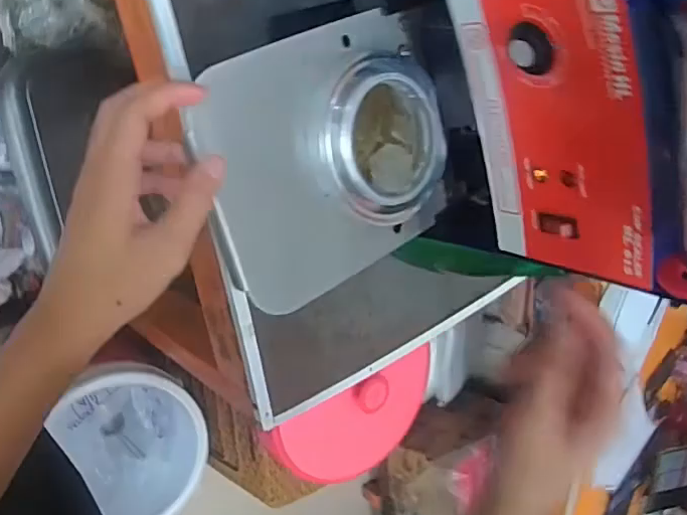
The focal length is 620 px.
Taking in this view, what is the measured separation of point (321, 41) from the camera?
1.326 ft

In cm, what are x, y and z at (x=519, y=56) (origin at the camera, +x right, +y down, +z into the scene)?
(11.4, -11.9, 35.3)

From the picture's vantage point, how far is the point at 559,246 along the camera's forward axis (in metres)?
0.413

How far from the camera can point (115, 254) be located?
0.300 meters

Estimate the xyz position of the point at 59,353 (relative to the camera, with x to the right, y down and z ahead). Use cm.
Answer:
(-14.8, 5.0, 29.8)

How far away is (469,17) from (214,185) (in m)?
0.202

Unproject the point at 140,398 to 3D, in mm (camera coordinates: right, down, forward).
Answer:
(-364, 259, 1063)

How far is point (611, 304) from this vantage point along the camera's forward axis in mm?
1108

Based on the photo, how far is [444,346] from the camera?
1766mm

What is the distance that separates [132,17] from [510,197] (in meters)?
0.349

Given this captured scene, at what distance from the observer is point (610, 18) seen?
309 mm

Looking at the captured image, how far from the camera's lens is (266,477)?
0.973 metres

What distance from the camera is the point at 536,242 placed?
0.431 m

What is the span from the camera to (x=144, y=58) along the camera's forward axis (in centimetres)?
51.6

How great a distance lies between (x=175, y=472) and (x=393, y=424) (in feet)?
1.471
